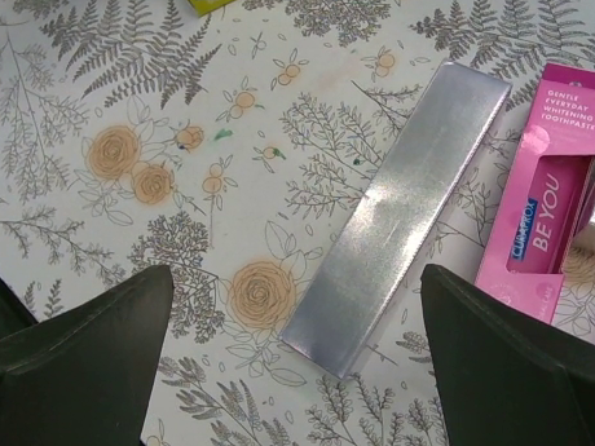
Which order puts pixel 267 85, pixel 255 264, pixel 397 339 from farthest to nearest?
pixel 267 85 → pixel 255 264 → pixel 397 339

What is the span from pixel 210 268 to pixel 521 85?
213 mm

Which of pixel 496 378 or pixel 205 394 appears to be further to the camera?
pixel 205 394

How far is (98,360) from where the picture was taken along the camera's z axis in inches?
3.85

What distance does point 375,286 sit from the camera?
0.788 ft

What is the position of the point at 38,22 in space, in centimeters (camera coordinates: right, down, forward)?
(-20.6, -15.9, 39.6)

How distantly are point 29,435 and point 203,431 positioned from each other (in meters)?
0.23

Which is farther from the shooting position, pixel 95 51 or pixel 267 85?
pixel 95 51

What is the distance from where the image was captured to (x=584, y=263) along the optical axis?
0.26m

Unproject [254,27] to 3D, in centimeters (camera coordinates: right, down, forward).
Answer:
(-3.0, -13.4, 34.6)

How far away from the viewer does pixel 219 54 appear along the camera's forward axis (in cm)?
34.7

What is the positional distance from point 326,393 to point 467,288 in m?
0.18

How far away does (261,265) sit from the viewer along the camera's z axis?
0.30 metres

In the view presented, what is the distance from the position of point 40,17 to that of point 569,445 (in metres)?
0.45

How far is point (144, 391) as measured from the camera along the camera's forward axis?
0.12 metres

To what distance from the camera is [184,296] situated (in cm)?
30.9

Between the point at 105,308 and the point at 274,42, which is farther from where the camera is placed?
the point at 274,42

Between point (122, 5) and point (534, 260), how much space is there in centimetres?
33.6

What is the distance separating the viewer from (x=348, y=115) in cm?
31.3

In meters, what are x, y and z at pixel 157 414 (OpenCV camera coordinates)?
(-0.081, 0.110, 0.294)

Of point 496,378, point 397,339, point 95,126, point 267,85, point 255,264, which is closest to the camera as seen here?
point 496,378

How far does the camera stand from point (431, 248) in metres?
0.28

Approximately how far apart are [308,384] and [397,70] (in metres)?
0.20
